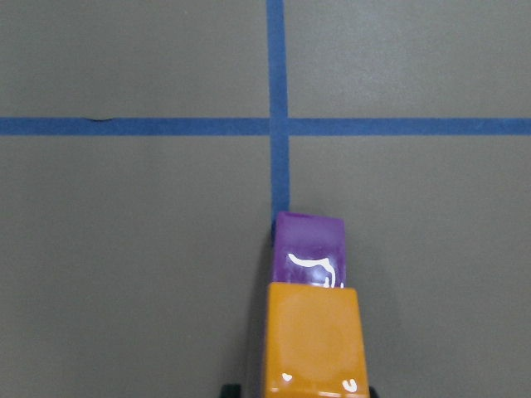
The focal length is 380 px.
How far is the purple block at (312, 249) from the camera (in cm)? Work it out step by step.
Physical size ≈ 3.0 cm
Opposite edges: (275, 247), (344, 252)
Apparent size = √((344 - 275)² + (252 - 247)²) = 69 px
Distance from the camera = focal length · physical size / apparent size = 380 · 3.0 / 69 = 16.5 cm
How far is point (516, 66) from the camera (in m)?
0.21
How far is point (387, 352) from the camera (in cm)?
18.6
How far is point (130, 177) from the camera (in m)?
0.20
